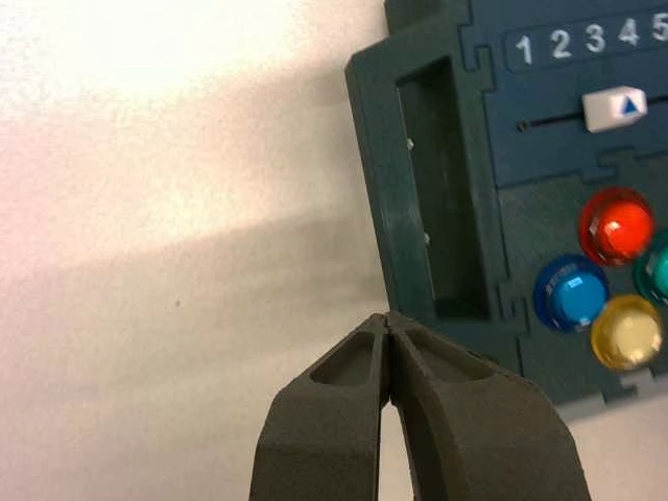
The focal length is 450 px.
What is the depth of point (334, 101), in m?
0.247
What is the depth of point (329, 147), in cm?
25.0
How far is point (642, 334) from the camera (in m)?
0.190
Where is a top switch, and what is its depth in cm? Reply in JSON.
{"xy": [616, 106], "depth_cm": 16.6}
